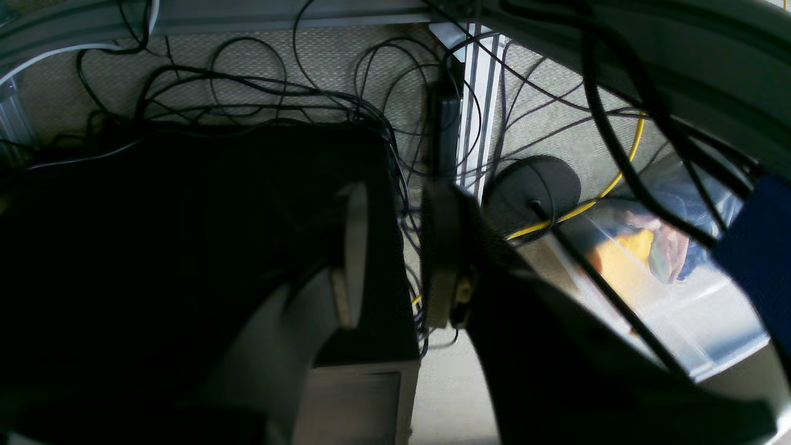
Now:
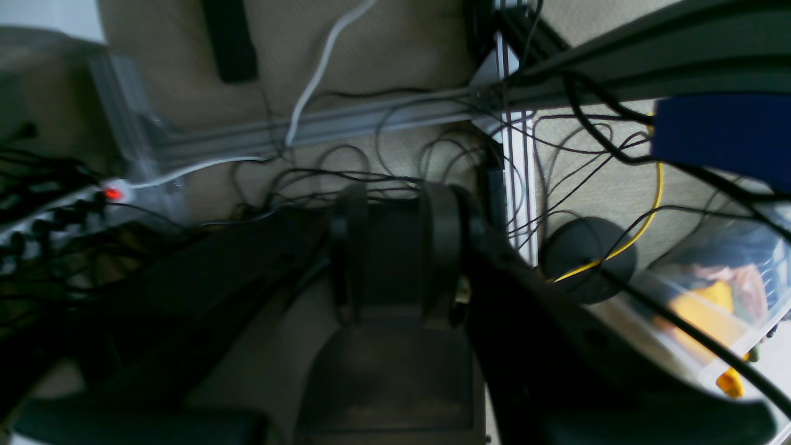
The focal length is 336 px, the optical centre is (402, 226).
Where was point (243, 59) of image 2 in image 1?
out of view
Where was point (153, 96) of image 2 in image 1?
out of view
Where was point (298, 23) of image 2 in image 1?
out of view
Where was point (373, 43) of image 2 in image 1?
out of view
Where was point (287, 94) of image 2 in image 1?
out of view
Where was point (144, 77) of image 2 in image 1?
out of view
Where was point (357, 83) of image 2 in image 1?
out of view
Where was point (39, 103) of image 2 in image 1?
out of view
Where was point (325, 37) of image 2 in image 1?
out of view
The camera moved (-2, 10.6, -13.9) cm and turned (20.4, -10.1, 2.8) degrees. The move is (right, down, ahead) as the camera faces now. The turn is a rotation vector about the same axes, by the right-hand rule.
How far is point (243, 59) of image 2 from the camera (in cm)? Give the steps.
Match in image 1: out of view, so can't triangulate
Estimated depth ≈ 38.2 cm
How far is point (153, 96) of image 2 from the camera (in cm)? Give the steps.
Match in image 1: out of view, so can't triangulate
Estimated depth ≈ 40.0 cm
